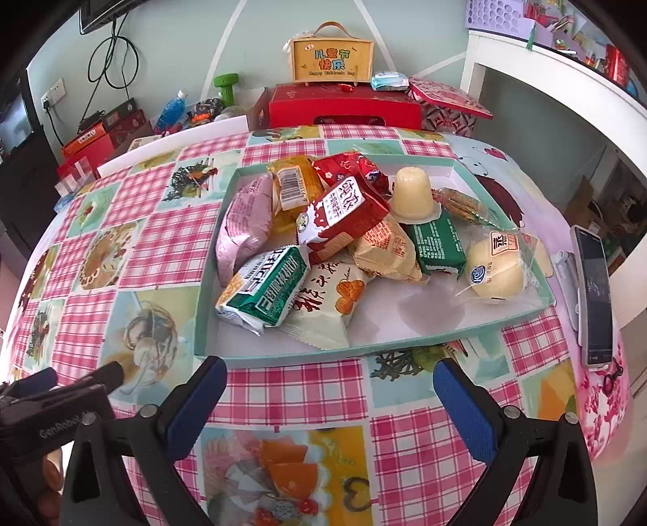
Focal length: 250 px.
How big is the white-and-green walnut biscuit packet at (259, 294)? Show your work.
Real size ≈ 6.1 cm
Opposite edges: (241, 325), (288, 245)
Apparent size = √((288 - 241)² + (325 - 245)²) = 93 px
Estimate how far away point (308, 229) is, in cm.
18.2
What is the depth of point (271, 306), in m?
0.154
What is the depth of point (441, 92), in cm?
43.5
